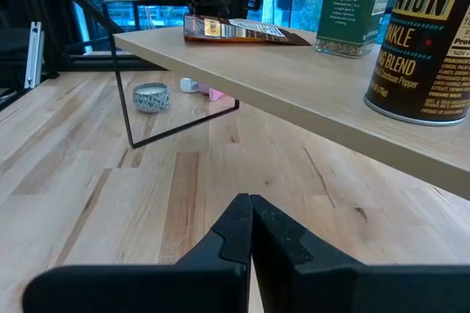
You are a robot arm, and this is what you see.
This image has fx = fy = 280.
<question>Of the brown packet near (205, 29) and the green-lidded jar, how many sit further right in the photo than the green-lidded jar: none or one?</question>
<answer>None</answer>
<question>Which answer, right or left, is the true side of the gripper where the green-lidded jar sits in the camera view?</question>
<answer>Right</answer>
